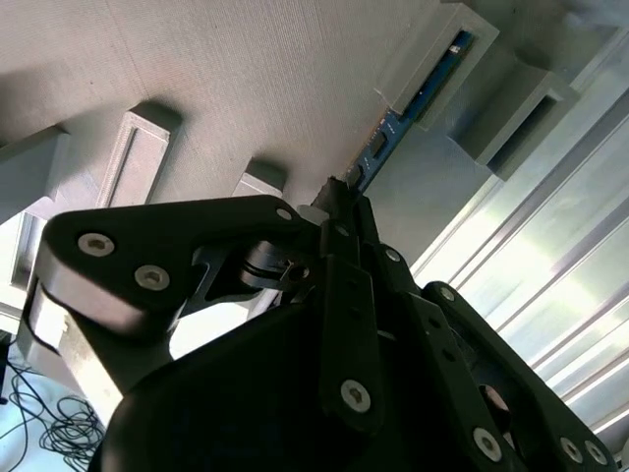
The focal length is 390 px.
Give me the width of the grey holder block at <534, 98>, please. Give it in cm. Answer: 2.4 cm
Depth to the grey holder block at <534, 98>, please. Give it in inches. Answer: 4.9 in
